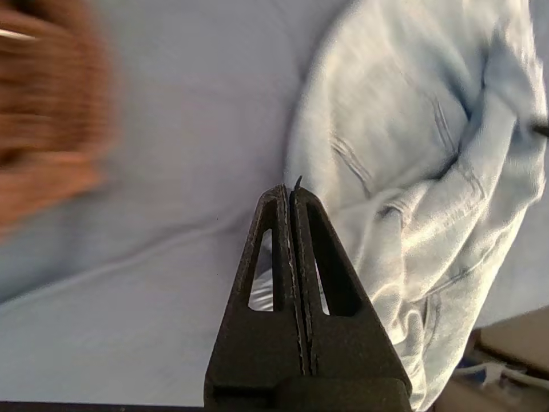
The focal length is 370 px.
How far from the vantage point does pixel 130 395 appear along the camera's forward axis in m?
0.275

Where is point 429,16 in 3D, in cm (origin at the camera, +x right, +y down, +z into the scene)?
(12.7, -15.7, 31.5)

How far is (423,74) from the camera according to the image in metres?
0.330

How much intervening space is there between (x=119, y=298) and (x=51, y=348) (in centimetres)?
5.4

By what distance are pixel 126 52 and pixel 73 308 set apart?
7.15 inches

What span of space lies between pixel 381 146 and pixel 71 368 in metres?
0.296

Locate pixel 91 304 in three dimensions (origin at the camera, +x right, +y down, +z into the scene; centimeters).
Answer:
(-13.0, 7.0, 25.7)

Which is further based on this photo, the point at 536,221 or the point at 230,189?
the point at 536,221

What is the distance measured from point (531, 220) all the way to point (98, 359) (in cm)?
55.7

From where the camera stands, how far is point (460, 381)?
4.035 ft

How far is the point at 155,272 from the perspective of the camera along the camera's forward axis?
27.6cm

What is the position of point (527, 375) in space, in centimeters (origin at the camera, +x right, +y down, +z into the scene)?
(72.7, 48.7, 109.4)

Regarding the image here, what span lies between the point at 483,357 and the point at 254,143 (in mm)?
1262

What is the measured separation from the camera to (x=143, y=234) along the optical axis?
0.884 ft

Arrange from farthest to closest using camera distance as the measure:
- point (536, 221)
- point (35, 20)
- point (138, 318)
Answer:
point (536, 221) → point (138, 318) → point (35, 20)

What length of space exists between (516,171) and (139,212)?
13.97 inches

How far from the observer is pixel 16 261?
23.3 cm

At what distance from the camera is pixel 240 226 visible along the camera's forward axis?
303 mm

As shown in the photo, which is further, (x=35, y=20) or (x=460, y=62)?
(x=460, y=62)

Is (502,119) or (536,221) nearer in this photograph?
(502,119)

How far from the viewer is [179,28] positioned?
0.258m

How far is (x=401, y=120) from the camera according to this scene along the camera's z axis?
33.0 centimetres

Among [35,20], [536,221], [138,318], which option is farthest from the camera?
[536,221]
